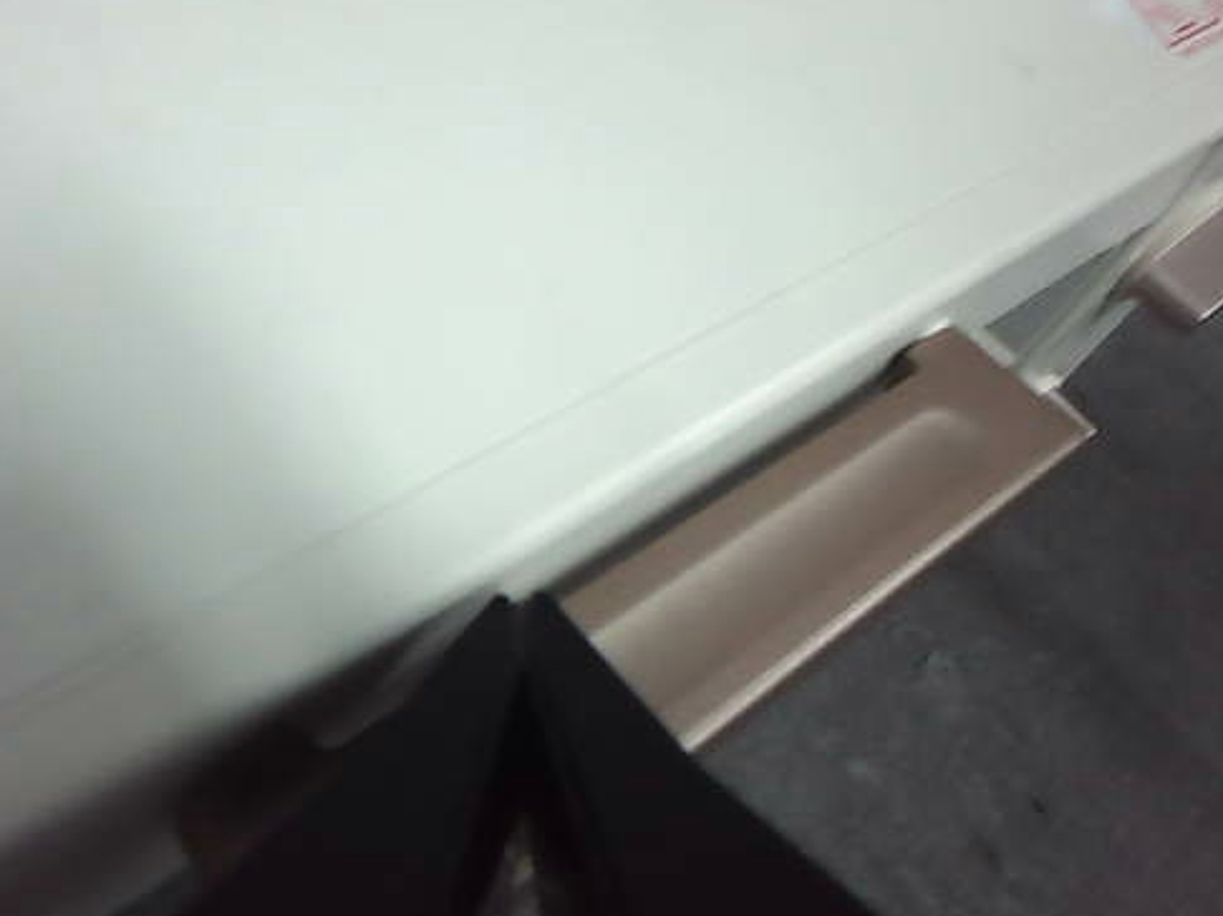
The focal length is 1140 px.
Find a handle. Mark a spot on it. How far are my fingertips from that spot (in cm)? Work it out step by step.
Where the fingertips would meet: at (532, 624), depth ≈ 12.3 cm
Handle: at (846, 526), depth ≈ 15.4 cm
Forward = object depth - fingertip depth = 15.4 - 12.3 = 3.1 cm
Right of the fingertips ≈ 4.2 cm
Down from the fingertips ≈ -0.6 cm
Total distance = √(forward² + right² + down²) = √(3.1² + 4.2² + (-0.6)²) = 5.3 cm
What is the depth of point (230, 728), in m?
0.11
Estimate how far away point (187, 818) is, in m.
0.11
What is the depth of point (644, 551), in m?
0.15
